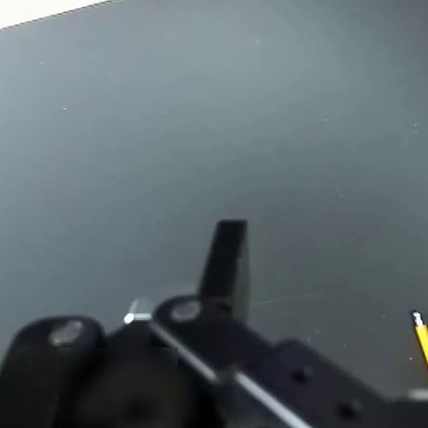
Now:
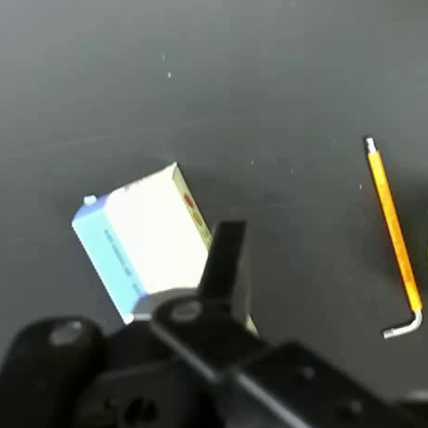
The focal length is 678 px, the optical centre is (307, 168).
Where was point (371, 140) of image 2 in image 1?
[418, 315]
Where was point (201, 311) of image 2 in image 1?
on the gripper
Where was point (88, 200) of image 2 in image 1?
hidden
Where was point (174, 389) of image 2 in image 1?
on the gripper
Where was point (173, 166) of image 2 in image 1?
hidden
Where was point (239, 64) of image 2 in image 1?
[295, 250]
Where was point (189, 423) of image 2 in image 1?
on the gripper
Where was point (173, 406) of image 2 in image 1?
on the gripper
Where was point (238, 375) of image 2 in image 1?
on the gripper
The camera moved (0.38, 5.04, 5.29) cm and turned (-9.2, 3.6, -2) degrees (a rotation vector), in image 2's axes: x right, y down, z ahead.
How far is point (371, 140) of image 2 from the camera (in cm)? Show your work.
In image 1: (418, 315)
Lens distortion: small
Without the rotation = (418, 315) rotated by (9.2, -3.6, 2) degrees = (369, 206)
Shift in y = 206 - 140 = 66 px
Pixels from centre = 206 - 168 = 38 px
Depth = (focal length * move down - pixels from centre * move ahead) / shift = (678 * 5.04 - 38 * 5.29) / 66 = (3417.12 - 201.02) / 66 = 3216.1 / 66 = 48.7 cm
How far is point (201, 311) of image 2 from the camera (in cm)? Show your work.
In image 1: it moves with the camera, so can't triangulate
Depth ≈ 11.6 cm
